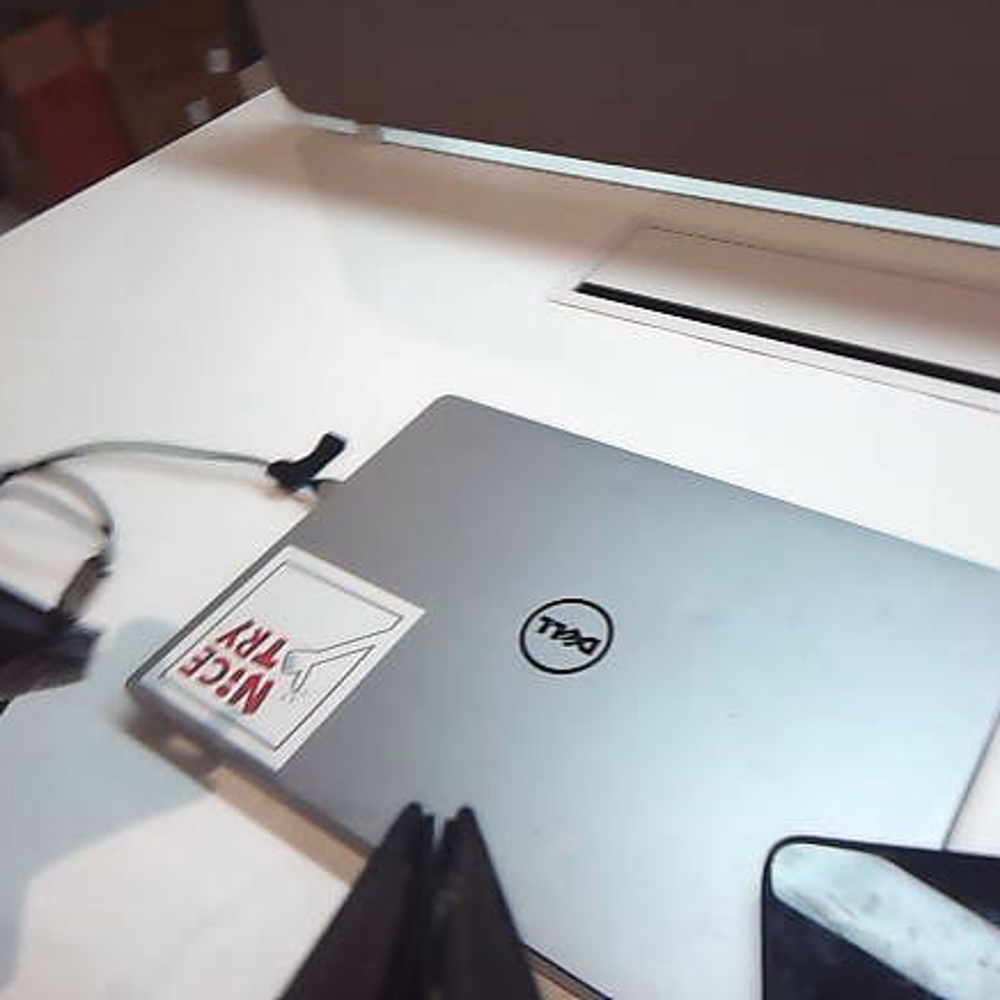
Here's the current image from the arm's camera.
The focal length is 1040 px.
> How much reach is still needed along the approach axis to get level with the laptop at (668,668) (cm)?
~25.0 centimetres
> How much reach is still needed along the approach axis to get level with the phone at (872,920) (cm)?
~14.0 centimetres
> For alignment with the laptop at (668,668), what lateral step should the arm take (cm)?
5.5 centimetres right
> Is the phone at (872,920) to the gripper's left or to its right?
right
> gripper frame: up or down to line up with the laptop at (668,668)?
down
